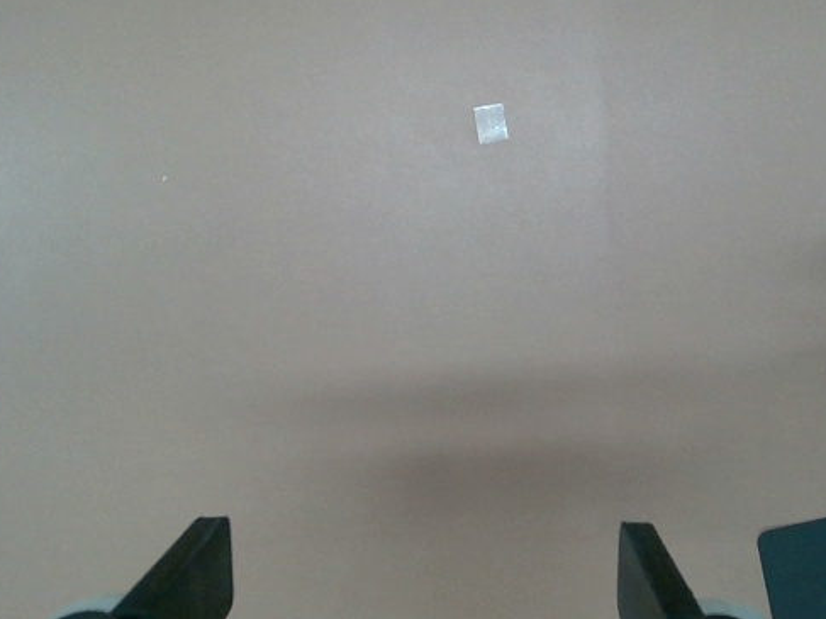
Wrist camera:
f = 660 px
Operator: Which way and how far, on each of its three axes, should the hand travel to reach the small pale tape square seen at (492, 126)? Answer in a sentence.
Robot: Relative to the gripper's fingertips, the small pale tape square seen at (492, 126) is positioned 1 inch to the right, 6 inches up and 15 inches forward.
